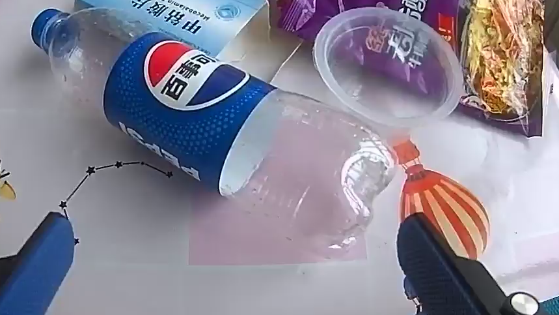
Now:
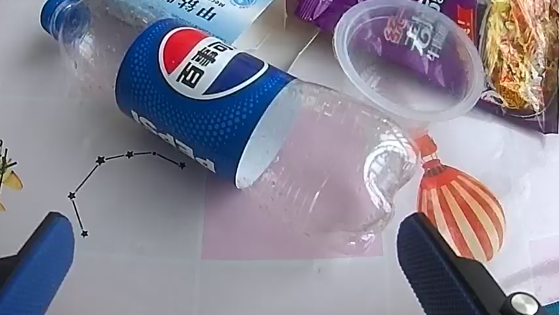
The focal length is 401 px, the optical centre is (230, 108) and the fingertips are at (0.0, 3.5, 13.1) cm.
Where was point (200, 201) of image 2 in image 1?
[187, 208]
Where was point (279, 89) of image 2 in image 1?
[259, 99]
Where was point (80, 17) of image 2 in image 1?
[69, 32]
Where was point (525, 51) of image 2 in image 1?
[507, 56]
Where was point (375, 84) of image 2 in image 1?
[356, 93]
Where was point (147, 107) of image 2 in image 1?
[133, 118]
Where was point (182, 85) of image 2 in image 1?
[166, 96]
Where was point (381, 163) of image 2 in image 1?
[358, 170]
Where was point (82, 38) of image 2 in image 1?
[71, 52]
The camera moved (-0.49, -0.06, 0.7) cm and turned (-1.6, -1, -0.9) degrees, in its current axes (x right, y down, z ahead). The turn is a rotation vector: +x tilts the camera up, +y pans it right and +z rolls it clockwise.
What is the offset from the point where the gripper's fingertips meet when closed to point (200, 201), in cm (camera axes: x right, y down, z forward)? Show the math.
Same point in image 1: (187, 208)
Lens distortion: small
With the camera's turn undone = (187, 208) rotated by (1.6, 1, 0.9) degrees = (193, 195)
Parallax in x = 193 - 200 = -7 px, too small to triangulate
Depth by eye ≈ 20.4 cm
Right of the camera = (x - centre x) × depth / focal length = (200 - 230) × 20.4 / 401 = -1.5 cm
Down from the camera = (y - centre y) × depth / focal length = (201 - 108) × 20.4 / 401 = 4.7 cm
From the fingertips = (right, down, depth) - fingertips = (-1.5, 4.7, 20.4) - (0.0, 3.5, 13.1) = (-1.5, 1.2, 7.3) cm
Would closing now pinch that exact spot? no
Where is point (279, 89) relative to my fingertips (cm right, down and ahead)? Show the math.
Same point in image 1: (259, 99)
Lens distortion: small
With the camera's turn undone = (259, 99) rotated by (1.6, 1, 0.9) degrees = (266, 88)
Parallax in x = 266 - 279 = -13 px
Pixels from centre = 266 - 230 = 36 px
Depth = (focal length × move right - pixels from centre × move ahead) / parallax = (401 × (-0.49) - 36 × 0.7) / (-13) = (-196.49 - 25.2) / (-13) = -221.69 / (-13) = 17.1 cm
Right of the camera = (x - centre x) × depth / focal length = (279 - 230) × 17.1 / 401 = 2.1 cm
Down from the camera = (y - centre y) × depth / focal length = (89 - 108) × 17.1 / 401 = -0.8 cm
From the fingertips = (right, down, depth) - fingertips = (2.1, -0.8, 17.1) - (0.0, 3.5, 13.1) = (2.1, -4.3, 4.0) cm
Would closing now pinch that exact spot? no
